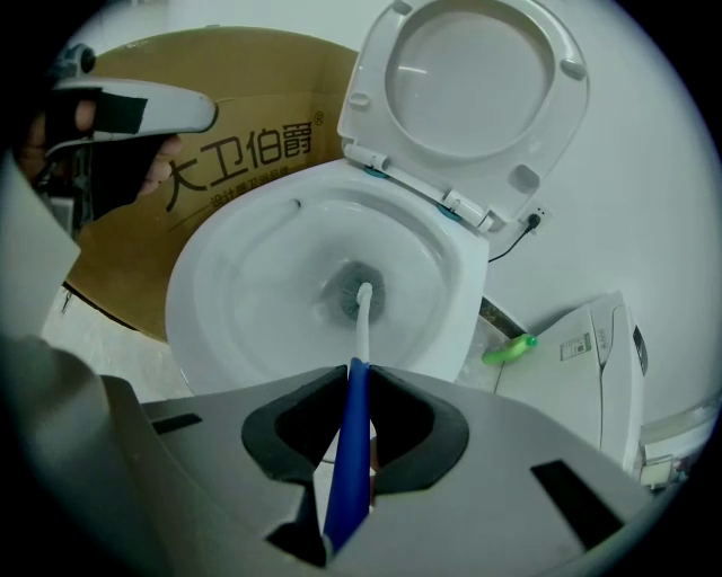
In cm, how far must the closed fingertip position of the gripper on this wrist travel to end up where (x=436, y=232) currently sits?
24.1

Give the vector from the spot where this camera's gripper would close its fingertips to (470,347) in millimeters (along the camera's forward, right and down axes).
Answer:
(471, 430, 189)

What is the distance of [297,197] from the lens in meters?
0.26

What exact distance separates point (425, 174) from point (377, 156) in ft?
0.30

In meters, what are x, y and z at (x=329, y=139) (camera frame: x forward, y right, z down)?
(0.353, -0.083, -0.376)

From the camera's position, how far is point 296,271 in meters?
0.29

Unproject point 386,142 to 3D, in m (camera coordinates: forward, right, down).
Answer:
(0.240, 0.041, -0.246)

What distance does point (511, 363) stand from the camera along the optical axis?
50.6 cm

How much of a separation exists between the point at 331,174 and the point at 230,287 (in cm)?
25.0

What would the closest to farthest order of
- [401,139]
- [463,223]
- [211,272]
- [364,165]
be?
[211,272], [401,139], [463,223], [364,165]

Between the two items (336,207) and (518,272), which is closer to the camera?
(336,207)

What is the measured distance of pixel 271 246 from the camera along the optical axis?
0.25 meters

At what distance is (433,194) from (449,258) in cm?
12.0

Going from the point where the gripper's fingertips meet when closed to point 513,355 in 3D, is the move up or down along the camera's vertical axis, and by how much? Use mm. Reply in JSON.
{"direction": "down", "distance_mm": 182}

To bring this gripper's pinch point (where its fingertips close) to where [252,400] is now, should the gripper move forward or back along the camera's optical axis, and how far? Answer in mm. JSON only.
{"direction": "back", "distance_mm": 50}

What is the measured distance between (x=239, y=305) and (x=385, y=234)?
0.28 metres

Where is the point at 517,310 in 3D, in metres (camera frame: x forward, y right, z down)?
(0.533, 0.611, 0.098)

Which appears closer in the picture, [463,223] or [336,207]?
[463,223]

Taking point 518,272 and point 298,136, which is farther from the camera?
point 518,272

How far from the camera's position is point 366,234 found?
0.34m

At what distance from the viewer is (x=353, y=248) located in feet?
1.18

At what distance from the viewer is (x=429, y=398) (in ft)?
0.21

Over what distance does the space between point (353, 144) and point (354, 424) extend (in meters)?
0.38

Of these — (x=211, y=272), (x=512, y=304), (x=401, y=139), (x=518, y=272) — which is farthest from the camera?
(x=512, y=304)

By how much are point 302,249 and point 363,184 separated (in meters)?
0.16

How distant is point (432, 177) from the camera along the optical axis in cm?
24.5

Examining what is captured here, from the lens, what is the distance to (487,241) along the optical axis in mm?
258
